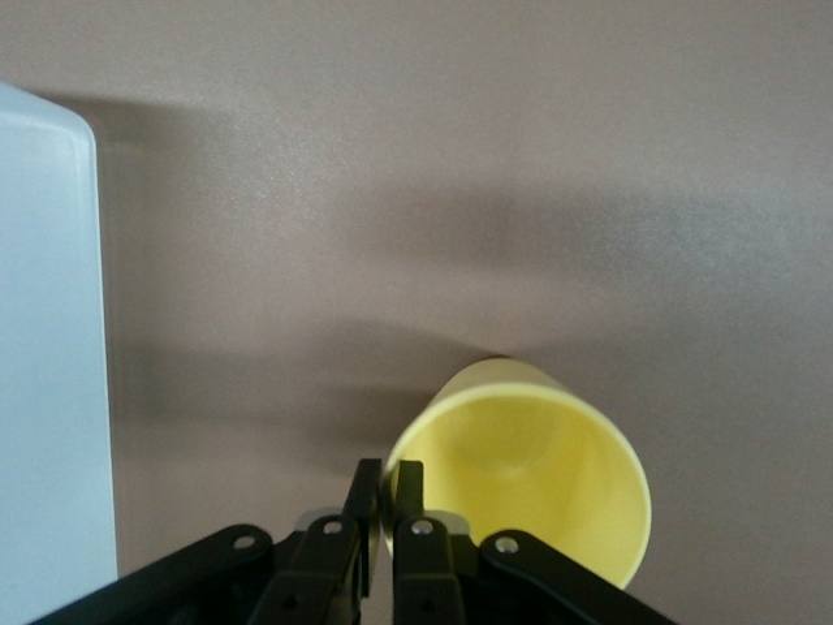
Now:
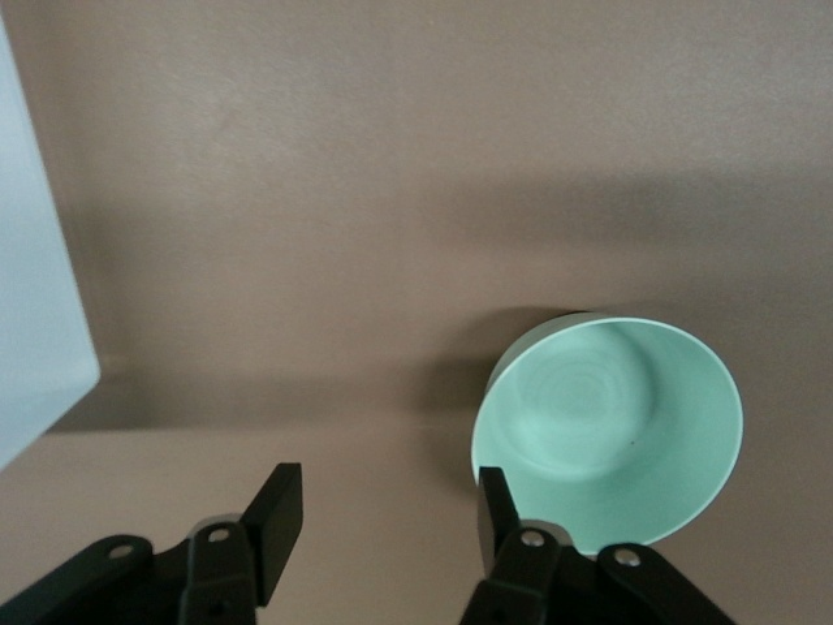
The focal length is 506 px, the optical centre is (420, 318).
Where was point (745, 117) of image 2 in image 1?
[773, 585]
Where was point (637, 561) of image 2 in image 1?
on the gripper
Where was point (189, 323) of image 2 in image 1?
out of view
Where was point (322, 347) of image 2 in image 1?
out of view
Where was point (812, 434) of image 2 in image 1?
out of view
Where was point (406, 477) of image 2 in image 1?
out of view
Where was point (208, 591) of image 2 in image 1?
on the gripper
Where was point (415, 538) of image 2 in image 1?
out of view
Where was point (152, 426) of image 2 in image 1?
out of view
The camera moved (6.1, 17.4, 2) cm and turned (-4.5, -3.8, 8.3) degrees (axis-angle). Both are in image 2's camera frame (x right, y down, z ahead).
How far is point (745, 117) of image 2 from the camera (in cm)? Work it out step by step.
Same point in image 1: (773, 585)
Lens distortion: small
Without the rotation = (773, 585) rotated by (4.5, 3.8, -8.3) degrees = (845, 492)
Shift in y = 492 - 117 = 375 px
Pixels from centre = 492 - 318 = 174 px
Depth = (focal length × move down - pixels from centre × move ahead) / shift = (506 × 17.4 - 174 × 2) / 375 = (8804.4 - 348) / 375 = 8456.4 / 375 = 22.6 cm
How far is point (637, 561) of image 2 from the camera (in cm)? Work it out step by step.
Same point in image 1: it moves with the camera, so can't triangulate
Estimated depth ≈ 10.3 cm
